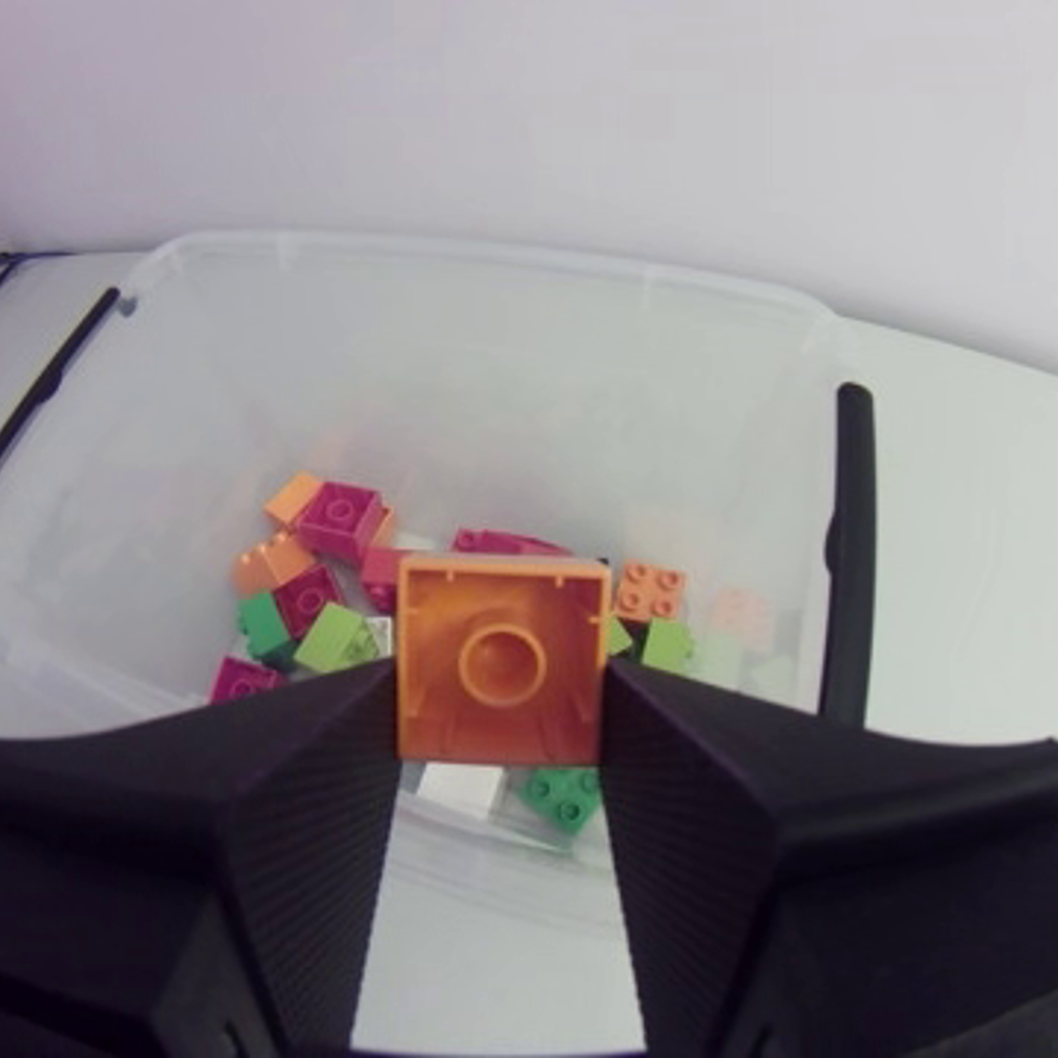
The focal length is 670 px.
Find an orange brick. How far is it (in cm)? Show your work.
Position in the image: (501, 653)
Edges: (396, 653), (607, 663)
Size in the image = sqrt((607 - 396)^2 + (663 - 653)^2) = 211 px
Real size ≈ 3.3 cm
Distance = focal length * real size / size in the image = 670 * 3.3 / 211 = 10.5 cm
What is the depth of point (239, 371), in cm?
29.9
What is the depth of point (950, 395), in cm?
38.9
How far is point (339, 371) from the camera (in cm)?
28.2
